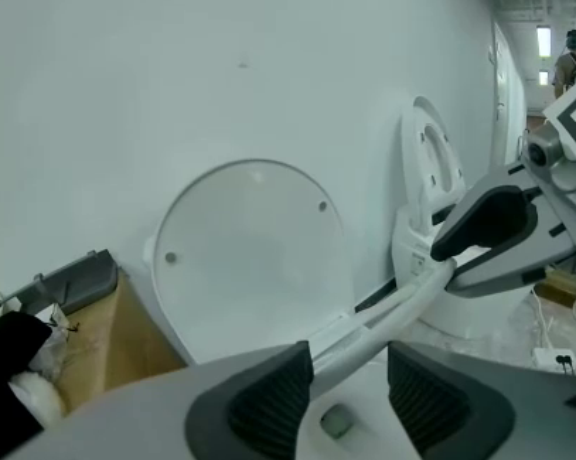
Prompt: Find the depth of the surface at x=176, y=222. Tell me briefly.
Response: Looks like 30.6 cm.

Prompt: Find the depth of the surface at x=218, y=174. Tell me briefly.
Response: Looks like 32.3 cm.

Prompt: Find the depth of the surface at x=494, y=285. Tell me briefly.
Response: Looks like 9.9 cm.

Prompt: Find the depth of the surface at x=153, y=244. Tell me briefly.
Response: Looks like 29.6 cm.

Prompt: Find the depth of the surface at x=496, y=288. Tell me briefly.
Response: Looks like 10.0 cm.

Prompt: Find the depth of the surface at x=166, y=232. Tell me briefly.
Response: Looks like 30.2 cm.

